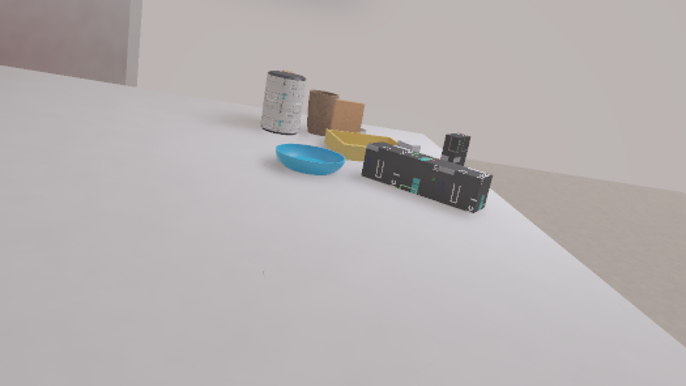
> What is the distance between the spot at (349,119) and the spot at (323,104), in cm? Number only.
6.0
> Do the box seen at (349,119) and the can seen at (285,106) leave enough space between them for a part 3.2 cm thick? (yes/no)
yes
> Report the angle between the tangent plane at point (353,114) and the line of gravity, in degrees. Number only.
0
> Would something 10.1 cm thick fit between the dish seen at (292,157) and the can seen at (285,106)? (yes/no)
yes
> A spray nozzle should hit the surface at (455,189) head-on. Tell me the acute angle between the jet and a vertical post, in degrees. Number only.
90
